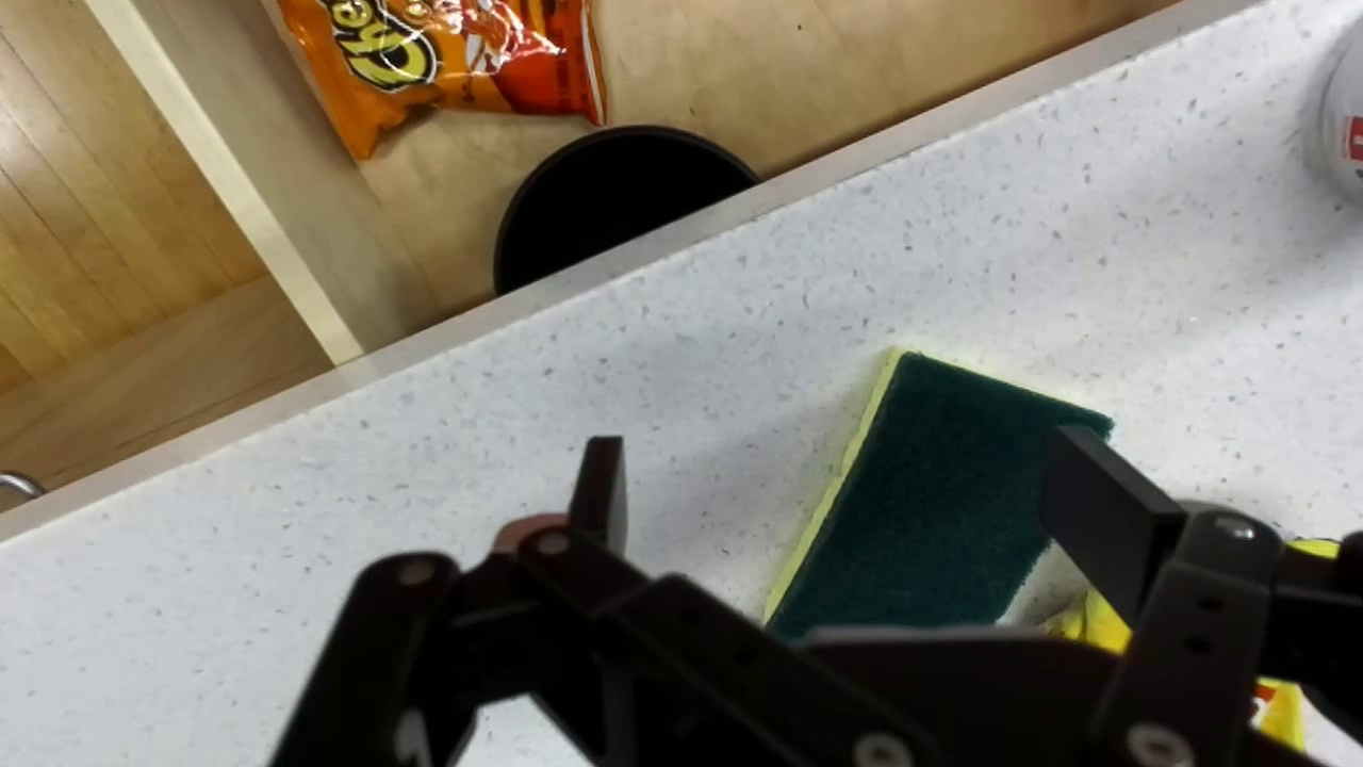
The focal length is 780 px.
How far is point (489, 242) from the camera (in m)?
0.362
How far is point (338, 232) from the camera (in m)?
0.308
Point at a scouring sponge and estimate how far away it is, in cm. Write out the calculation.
Pixel: (920, 547)
Edges: (839, 473), (1030, 569)
Apparent size = √((1030 - 839)² + (569 - 473)²) = 214 px
True size ≈ 7.1 cm
Distance from the camera = focal length · true size / apparent size = 780 · 7.1 / 214 = 25.9 cm
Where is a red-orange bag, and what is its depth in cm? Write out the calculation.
Pixel: (405, 54)
Edges: (315, 79), (602, 79)
Apparent size = 602 - 315 = 287 px
True size ≈ 11.6 cm
Distance from the camera = focal length · true size / apparent size = 780 · 11.6 / 287 = 31.5 cm
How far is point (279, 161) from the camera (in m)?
0.288
